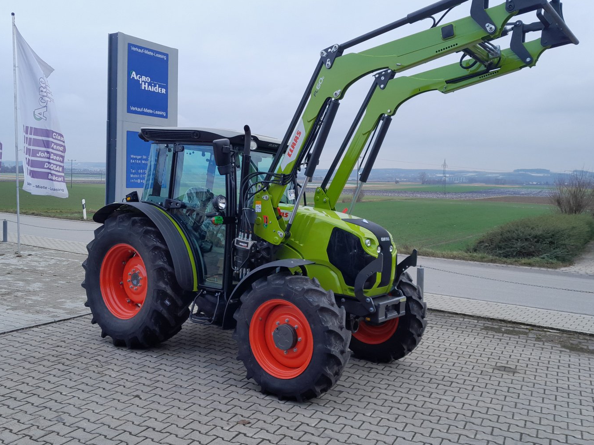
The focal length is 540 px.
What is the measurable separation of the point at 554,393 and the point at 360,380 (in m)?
1.83

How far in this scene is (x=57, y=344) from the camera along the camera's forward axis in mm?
5921

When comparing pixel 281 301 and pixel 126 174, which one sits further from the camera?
pixel 126 174

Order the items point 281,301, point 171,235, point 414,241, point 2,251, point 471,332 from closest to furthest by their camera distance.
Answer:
point 281,301 → point 171,235 → point 471,332 → point 2,251 → point 414,241

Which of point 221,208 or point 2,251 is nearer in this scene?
point 221,208

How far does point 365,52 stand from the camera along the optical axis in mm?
5098

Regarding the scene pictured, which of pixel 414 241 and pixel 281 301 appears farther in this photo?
pixel 414 241

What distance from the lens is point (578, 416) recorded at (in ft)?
15.4

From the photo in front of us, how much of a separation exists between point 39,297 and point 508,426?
683 centimetres

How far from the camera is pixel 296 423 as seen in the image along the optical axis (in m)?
4.22

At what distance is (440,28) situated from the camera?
186 inches

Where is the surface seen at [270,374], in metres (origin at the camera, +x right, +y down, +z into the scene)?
(-0.23, 1.34, 4.74)

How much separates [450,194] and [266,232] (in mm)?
58230

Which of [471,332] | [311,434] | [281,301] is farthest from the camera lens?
[471,332]

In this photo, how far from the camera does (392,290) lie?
18.4 ft

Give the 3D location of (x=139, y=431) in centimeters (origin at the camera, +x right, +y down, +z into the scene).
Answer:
(-115, 153, 390)

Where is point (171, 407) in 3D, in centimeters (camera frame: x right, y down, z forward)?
(-103, 151, 438)

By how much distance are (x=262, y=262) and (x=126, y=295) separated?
1.88 metres

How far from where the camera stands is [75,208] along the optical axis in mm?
30633

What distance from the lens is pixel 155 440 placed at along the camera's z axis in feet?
12.4

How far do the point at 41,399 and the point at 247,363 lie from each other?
1.73 metres

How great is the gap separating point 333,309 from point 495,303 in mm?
5953

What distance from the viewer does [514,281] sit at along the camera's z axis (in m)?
12.6
